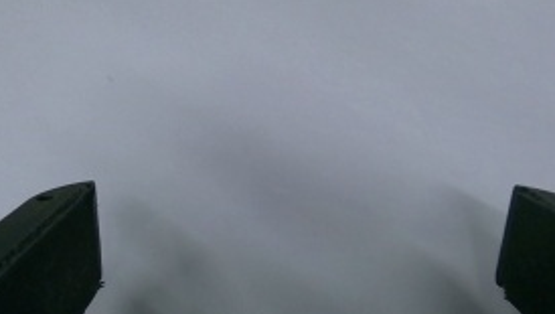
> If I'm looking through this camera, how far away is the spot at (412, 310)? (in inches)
4 inches.
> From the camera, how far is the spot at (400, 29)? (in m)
0.16 metres.
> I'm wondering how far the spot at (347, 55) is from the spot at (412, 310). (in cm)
8 centimetres.
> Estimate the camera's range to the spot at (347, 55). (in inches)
6 inches.
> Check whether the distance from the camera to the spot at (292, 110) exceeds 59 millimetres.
Yes.
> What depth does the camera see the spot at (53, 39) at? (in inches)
6 inches.
